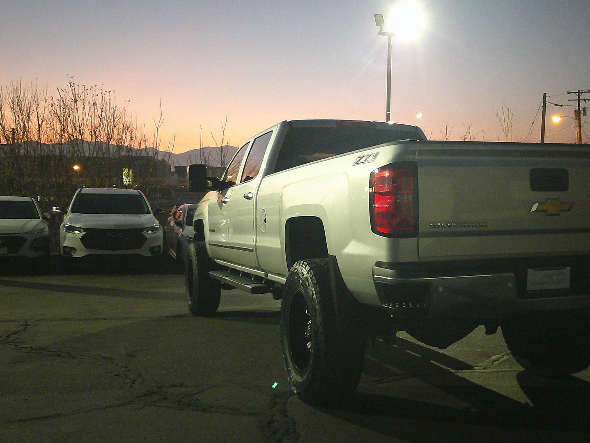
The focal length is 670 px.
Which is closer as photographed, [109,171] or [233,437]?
[233,437]

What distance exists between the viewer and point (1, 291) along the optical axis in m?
11.2

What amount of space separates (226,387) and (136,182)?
19540 mm

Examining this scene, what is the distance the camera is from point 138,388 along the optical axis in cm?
502

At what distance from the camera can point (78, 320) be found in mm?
8160

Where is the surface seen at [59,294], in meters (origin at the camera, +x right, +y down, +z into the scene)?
(-3.70, 1.15, 10.82)

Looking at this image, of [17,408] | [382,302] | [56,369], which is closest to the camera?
[382,302]

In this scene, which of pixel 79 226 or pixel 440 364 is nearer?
pixel 440 364

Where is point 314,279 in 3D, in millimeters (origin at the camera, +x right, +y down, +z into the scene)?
(128, 383, 4444)

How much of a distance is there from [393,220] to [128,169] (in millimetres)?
20383

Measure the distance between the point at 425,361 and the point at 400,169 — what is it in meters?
2.62

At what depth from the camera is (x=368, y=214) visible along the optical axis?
3919mm

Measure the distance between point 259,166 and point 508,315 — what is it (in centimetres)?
335

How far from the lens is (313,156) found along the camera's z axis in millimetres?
6503

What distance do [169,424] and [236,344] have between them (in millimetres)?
2416

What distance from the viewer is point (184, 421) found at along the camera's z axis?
425 centimetres

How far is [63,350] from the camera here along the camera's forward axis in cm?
639

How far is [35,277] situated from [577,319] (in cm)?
1185

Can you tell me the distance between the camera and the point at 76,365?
5777mm

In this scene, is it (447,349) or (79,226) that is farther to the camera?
(79,226)

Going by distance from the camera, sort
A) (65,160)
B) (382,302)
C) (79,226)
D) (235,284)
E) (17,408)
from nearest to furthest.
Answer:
(382,302)
(17,408)
(235,284)
(79,226)
(65,160)

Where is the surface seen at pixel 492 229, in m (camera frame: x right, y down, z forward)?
(1.15, 0.05, 3.87)

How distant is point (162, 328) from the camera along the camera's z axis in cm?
750
